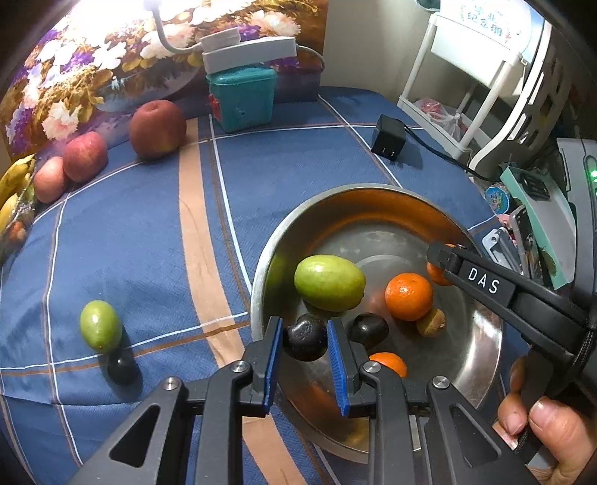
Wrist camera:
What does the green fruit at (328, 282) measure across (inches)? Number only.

1.9

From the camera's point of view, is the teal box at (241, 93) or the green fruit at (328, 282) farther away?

teal box

